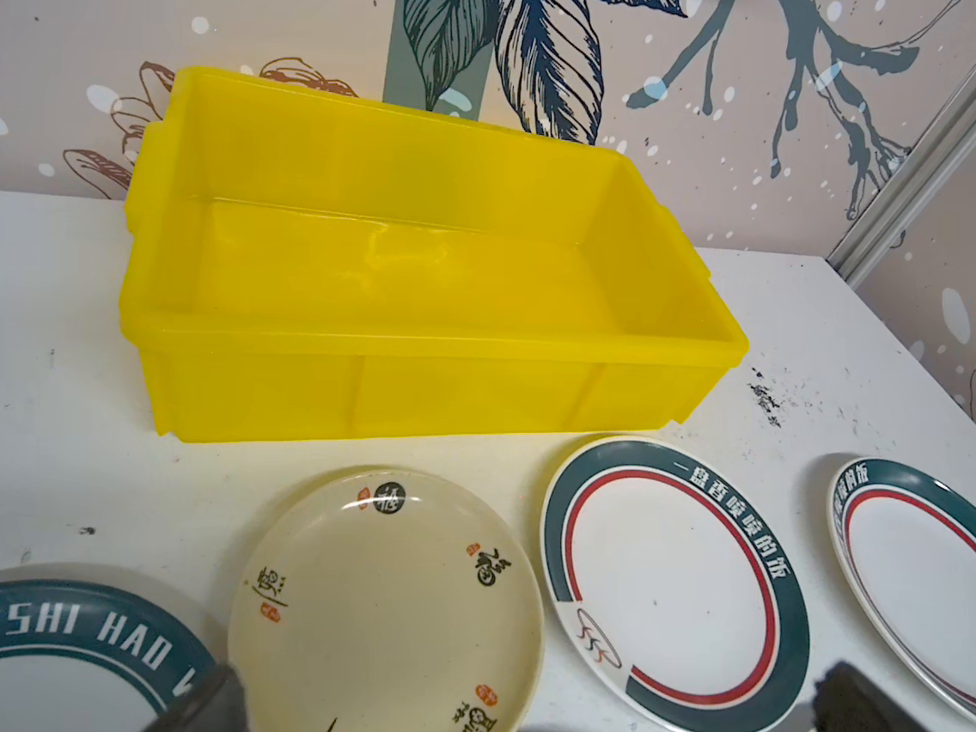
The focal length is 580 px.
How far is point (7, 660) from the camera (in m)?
0.233
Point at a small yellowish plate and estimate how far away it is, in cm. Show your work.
Position in the image: (386, 633)
Edges: (228, 637), (544, 637)
Size in pixels = 544 - 228 = 316 px
True size ≈ 15.1 cm
Depth = focal length * true size / size in pixels = 580 * 15.1 / 316 = 27.7 cm
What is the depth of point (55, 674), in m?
0.236
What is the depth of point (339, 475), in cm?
34.4
